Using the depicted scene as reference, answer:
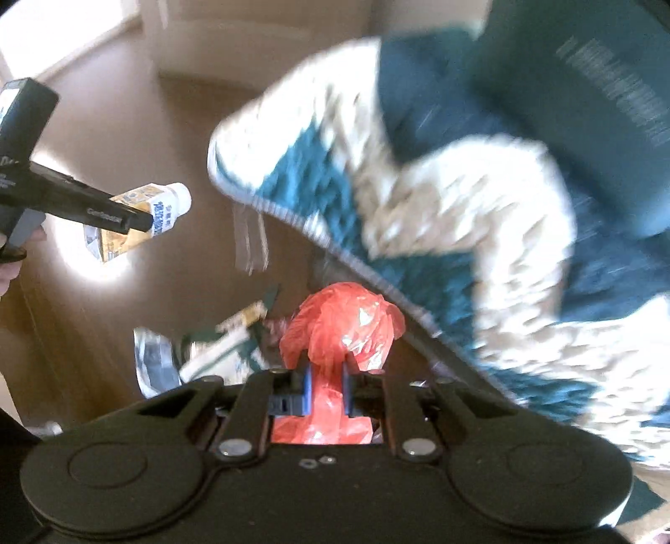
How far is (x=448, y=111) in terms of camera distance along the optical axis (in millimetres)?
160

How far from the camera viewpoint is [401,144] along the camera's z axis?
171 mm

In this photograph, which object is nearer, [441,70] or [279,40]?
[441,70]

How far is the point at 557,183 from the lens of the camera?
0.14 metres

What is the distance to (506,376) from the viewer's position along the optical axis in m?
0.23

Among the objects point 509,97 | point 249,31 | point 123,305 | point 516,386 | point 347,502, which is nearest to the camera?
point 347,502

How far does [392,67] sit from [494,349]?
0.743 feet

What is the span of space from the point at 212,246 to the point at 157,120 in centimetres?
49.4

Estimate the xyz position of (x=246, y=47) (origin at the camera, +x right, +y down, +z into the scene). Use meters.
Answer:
(-0.215, -0.611, 0.620)

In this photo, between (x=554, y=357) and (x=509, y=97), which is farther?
(x=554, y=357)

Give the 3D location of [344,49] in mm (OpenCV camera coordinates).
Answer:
(12, -169, 179)

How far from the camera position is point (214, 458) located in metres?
0.05

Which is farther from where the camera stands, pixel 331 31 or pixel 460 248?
pixel 331 31

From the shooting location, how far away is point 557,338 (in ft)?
0.54

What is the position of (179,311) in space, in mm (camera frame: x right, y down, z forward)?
(-253, 52, 478)

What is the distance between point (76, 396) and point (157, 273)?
0.29 meters

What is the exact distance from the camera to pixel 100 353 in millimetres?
429

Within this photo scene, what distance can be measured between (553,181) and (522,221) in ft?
0.12

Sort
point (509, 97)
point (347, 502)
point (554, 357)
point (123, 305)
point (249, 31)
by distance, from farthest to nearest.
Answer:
1. point (249, 31)
2. point (123, 305)
3. point (554, 357)
4. point (509, 97)
5. point (347, 502)

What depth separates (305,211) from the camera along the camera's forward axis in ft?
0.96

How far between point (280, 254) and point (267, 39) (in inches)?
21.85

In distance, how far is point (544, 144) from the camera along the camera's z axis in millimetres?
152

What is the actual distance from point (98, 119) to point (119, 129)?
16.8 cm
